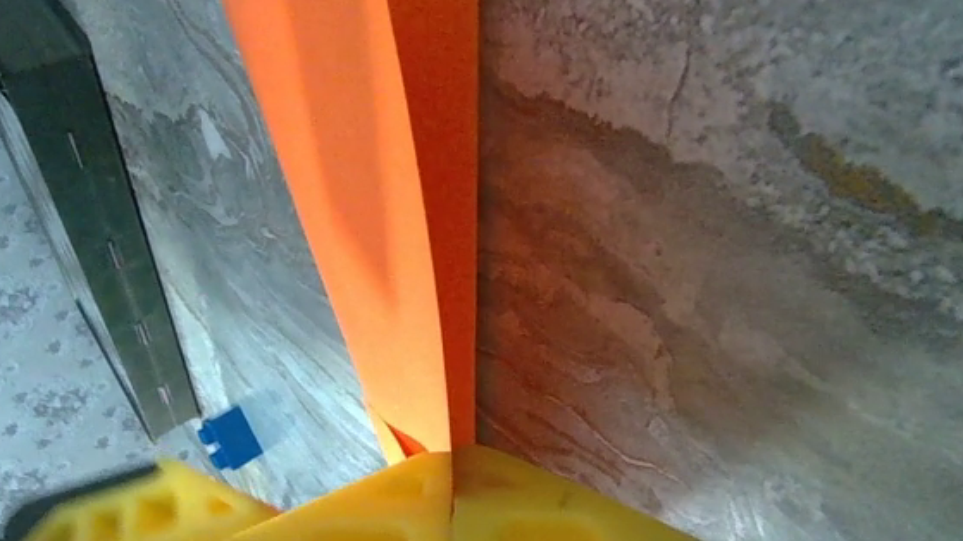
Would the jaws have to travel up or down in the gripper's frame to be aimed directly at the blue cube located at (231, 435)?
down

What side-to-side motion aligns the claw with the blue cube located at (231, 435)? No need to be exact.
left by 12 cm

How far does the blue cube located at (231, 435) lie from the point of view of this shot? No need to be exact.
39 cm

